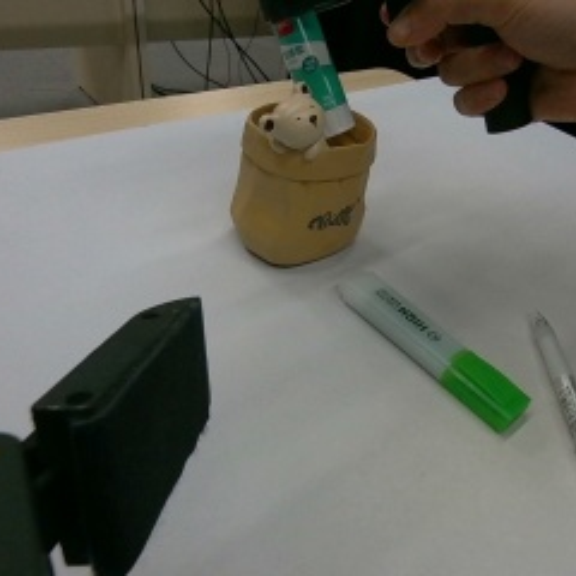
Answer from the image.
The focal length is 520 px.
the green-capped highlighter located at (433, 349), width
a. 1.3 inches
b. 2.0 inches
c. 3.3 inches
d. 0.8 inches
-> d
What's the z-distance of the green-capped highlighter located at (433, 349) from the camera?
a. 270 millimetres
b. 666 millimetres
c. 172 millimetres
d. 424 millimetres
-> a
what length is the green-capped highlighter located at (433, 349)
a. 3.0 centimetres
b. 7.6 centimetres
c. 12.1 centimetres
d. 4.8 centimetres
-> c
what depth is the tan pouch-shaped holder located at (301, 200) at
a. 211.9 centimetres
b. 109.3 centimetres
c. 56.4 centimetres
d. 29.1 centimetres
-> d
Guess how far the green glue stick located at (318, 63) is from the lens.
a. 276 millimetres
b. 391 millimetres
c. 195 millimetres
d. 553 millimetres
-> a
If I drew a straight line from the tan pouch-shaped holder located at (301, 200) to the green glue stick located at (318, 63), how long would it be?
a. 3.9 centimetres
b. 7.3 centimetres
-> b
